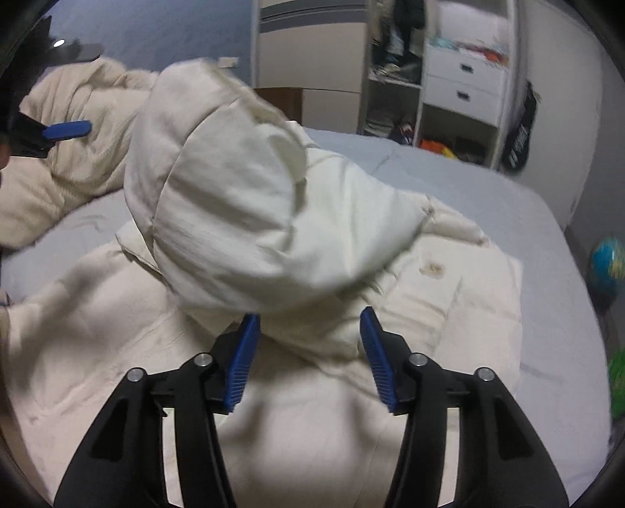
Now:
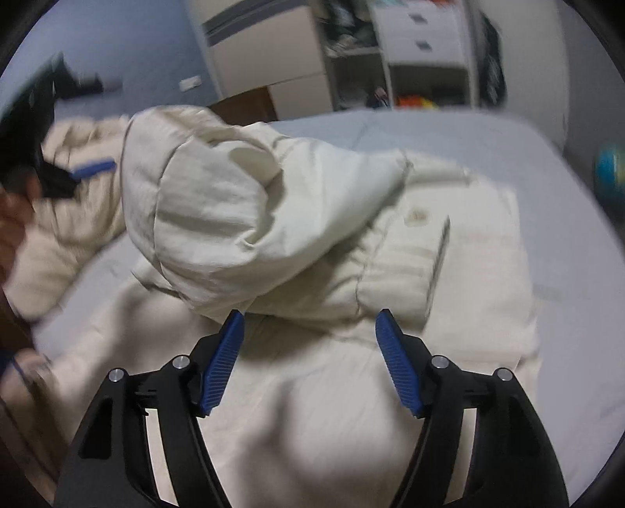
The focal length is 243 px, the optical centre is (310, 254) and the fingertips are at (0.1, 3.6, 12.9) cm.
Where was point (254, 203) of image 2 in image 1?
[288, 202]
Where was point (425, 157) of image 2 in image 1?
[448, 209]
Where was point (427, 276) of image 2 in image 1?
[437, 335]
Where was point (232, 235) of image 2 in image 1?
[256, 231]
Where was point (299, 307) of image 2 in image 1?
[295, 333]
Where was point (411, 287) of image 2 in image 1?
[418, 343]
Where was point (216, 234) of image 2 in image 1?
[237, 225]
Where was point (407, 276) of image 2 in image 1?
[417, 330]
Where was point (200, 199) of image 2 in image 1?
[228, 176]
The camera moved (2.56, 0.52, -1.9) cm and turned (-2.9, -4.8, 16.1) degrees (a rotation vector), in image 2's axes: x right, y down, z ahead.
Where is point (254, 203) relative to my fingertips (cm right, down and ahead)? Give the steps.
Match in image 1: (288, 202)
Lens distortion: small
Corrected for the turn = (288, 202) rotated by (2.9, 4.8, -16.1) degrees = (293, 195)
Parallax in x = 293 - 254 = 39 px
Pixels from centre = 293 - 310 = -17 px
Depth = (focal length × move right - pixels from centre × move ahead) / parallax = (243 × 2.56 - (-17) × (-1.9)) / 39 = (622.08 - 32.3) / 39 = 589.78 / 39 = 15.1 cm
Right of the camera ≈ -3.6 cm
Down from the camera ≈ -3.3 cm
From the fingertips = (right, down, depth) - fingertips = (-3.6, -3.3, 15.1) - (0.1, 3.6, 12.9) = (-3.7, -6.9, 2.2) cm
Between the fingers? no
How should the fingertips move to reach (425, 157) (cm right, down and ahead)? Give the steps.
Match in image 1: (448, 209)
Lens distortion: significant, but it mostly cancels in the depth
Corrected for the turn = (448, 209) rotated by (2.9, 4.8, -16.1) degrees = (457, 152)
Parallax in x = 457 - 425 = 32 px
Pixels from centre = 457 - 310 = 147 px
Depth = (focal length × move right - pixels from centre × move ahead) / parallax = (243 × 2.56 - 147 × (-1.9)) / 32 = (622.08 - (-279.3)) / 32 = 901.38 / 32 = 28.2 cm
Right of the camera ≈ 15.6 cm
Down from the camera ≈ -13.0 cm
From the fingertips = (right, down, depth) - fingertips = (15.6, -13.0, 28.2) - (0.1, 3.6, 12.9) = (15.5, -16.6, 15.3) cm
Between the fingers? no
